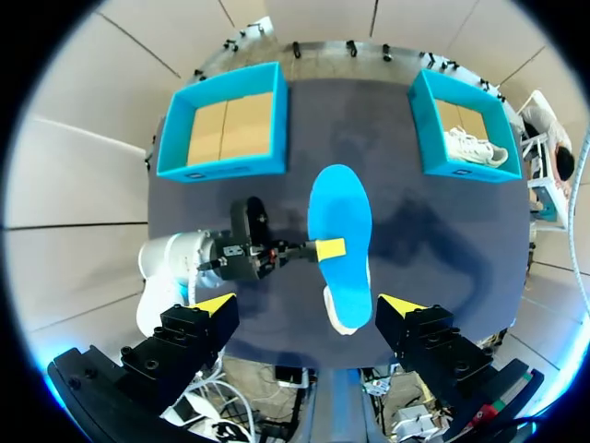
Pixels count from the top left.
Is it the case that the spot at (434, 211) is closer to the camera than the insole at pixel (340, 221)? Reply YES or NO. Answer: NO.
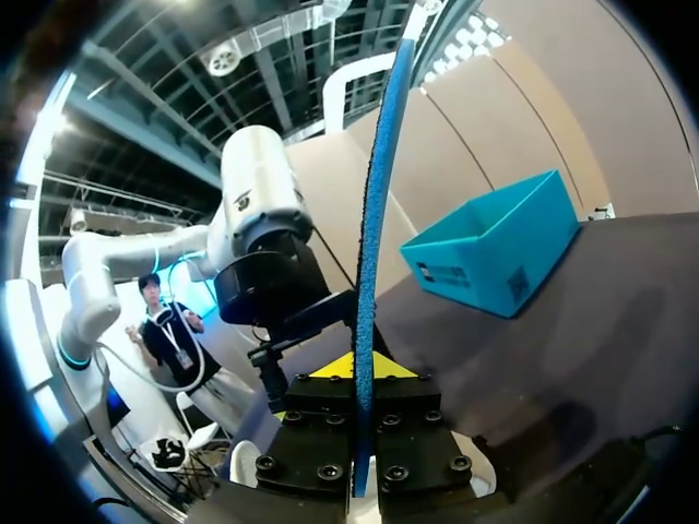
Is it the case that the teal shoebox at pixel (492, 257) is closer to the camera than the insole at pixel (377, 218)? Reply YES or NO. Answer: NO.
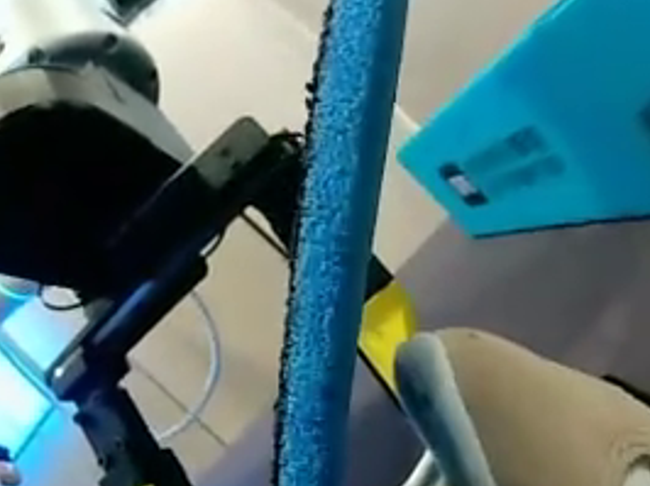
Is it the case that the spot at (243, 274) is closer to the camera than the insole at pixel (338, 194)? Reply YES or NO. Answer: NO.
